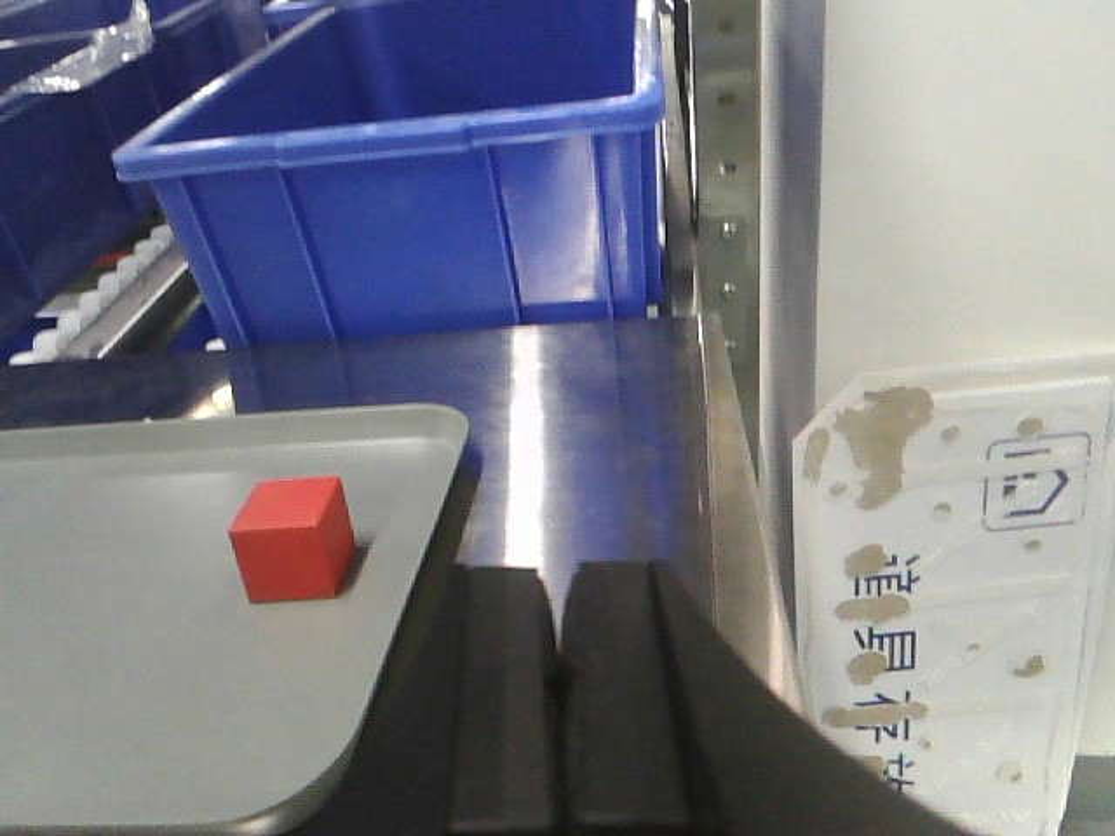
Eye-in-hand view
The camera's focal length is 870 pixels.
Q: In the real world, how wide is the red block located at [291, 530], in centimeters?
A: Roughly 4.8 centimeters.
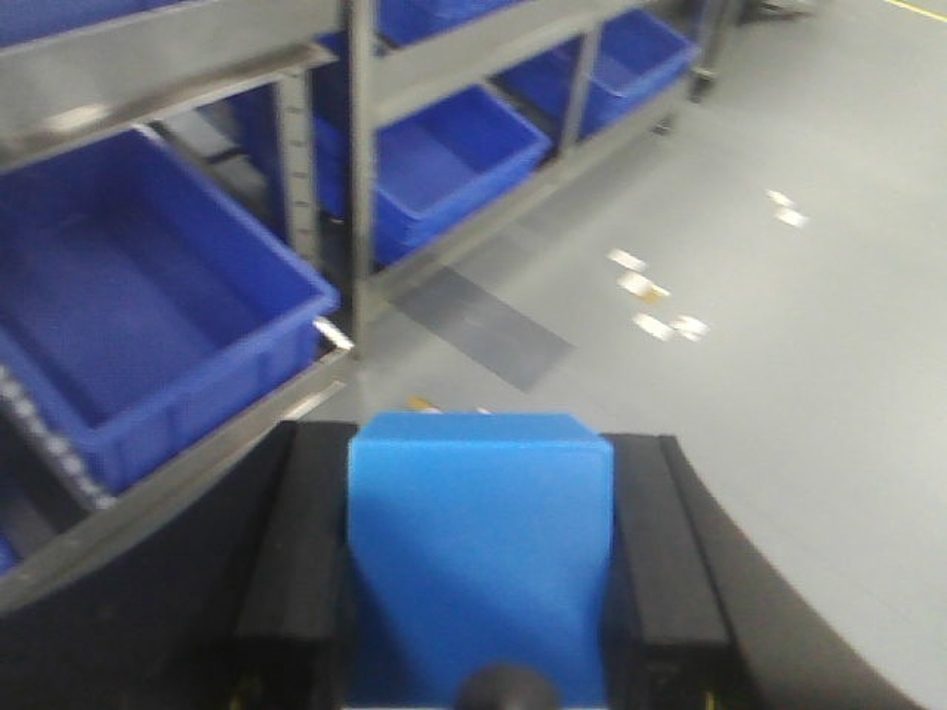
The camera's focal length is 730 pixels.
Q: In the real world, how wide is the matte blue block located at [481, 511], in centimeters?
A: Roughly 3.3 centimeters.
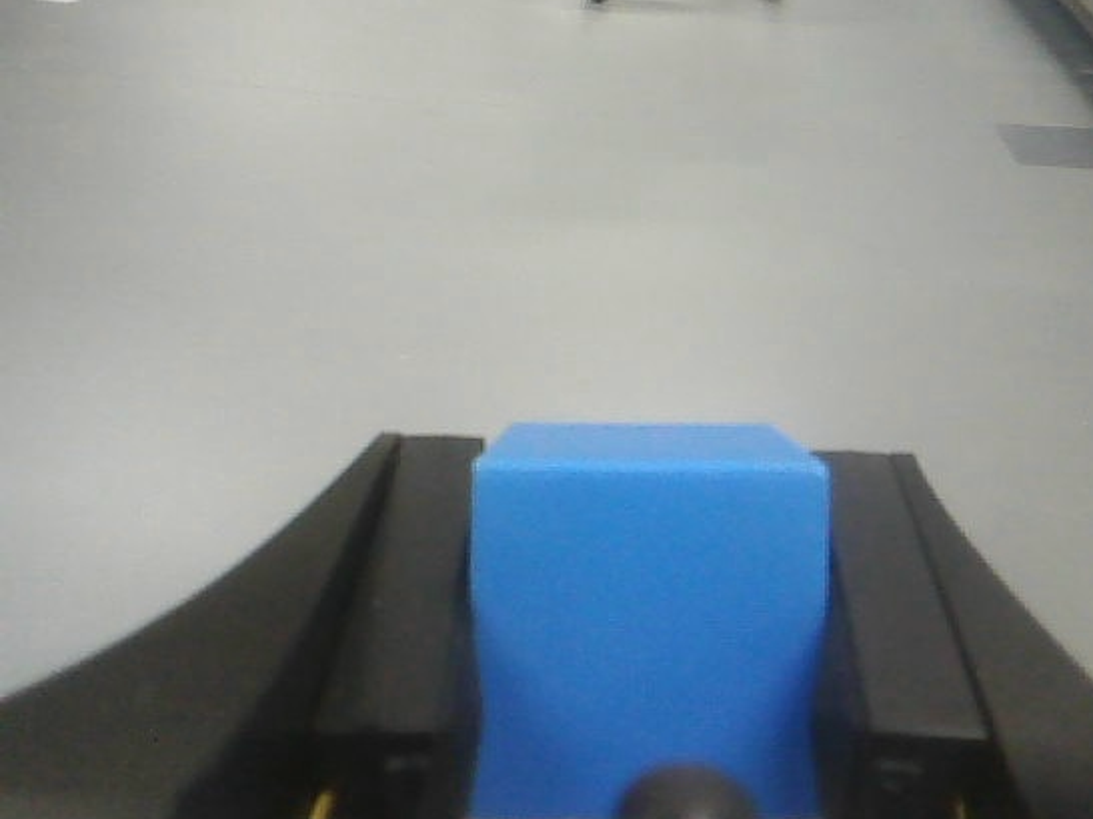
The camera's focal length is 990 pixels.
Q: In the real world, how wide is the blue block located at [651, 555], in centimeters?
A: Roughly 3.5 centimeters.
